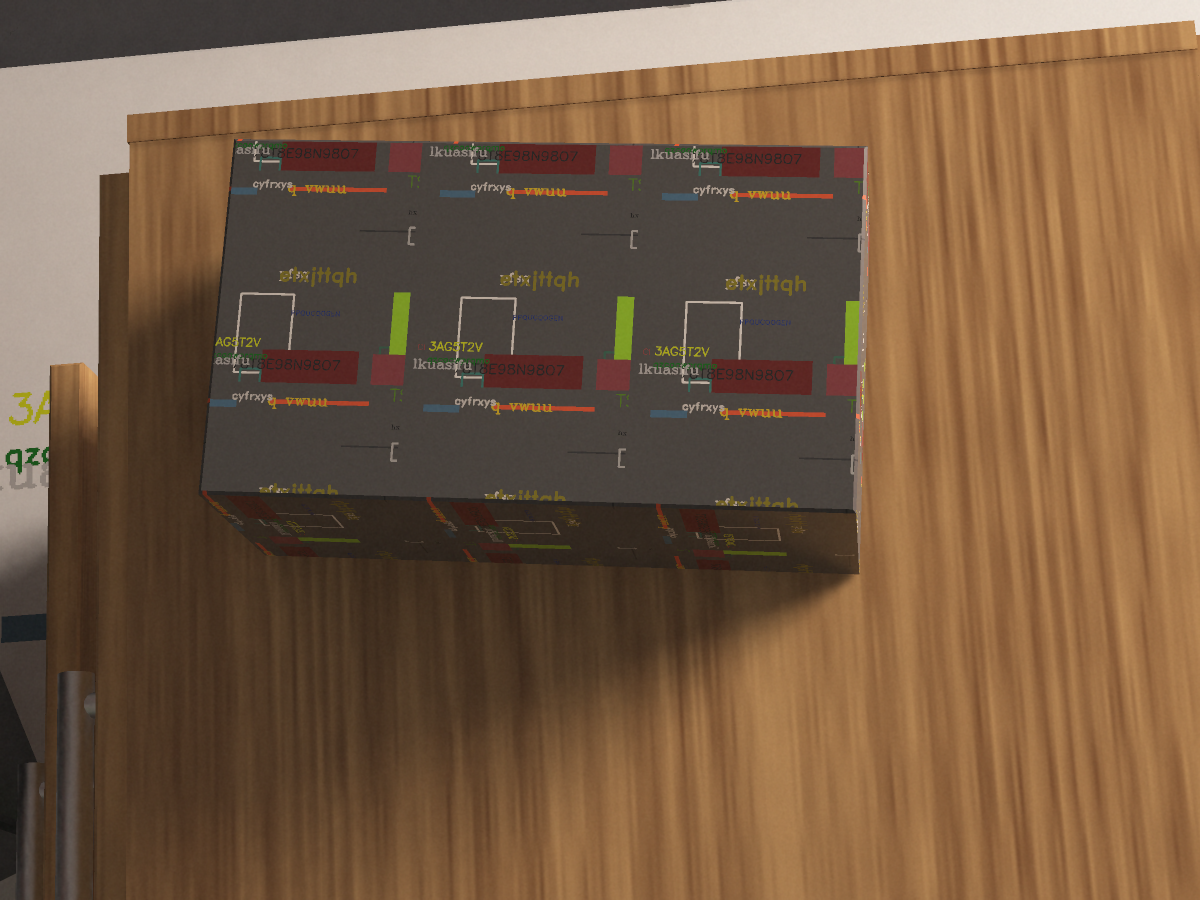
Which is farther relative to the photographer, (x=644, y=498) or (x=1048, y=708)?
(x=1048, y=708)

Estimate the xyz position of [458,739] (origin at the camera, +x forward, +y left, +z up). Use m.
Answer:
(0.640, 0.036, -0.075)

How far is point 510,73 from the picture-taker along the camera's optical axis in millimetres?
1061

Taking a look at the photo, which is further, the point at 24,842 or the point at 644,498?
the point at 24,842

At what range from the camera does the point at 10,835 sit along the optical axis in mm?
938

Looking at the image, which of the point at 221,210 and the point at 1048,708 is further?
the point at 221,210

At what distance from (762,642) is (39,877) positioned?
14.66 inches

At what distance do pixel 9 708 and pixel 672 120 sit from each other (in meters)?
0.46

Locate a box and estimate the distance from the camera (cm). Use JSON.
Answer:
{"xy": [543, 353], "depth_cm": 59.3}

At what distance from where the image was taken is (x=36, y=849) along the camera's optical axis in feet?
2.96

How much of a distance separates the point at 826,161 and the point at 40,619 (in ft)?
1.73

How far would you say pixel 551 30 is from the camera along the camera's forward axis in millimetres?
1064

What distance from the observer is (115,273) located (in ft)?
2.28

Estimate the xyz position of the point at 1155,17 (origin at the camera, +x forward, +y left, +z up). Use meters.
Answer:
(1.035, -0.231, 0.180)

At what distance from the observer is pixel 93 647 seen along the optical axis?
0.86m

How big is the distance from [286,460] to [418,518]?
3.6 cm

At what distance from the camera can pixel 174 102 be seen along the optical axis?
1075 mm

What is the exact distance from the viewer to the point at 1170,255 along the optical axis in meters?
0.65
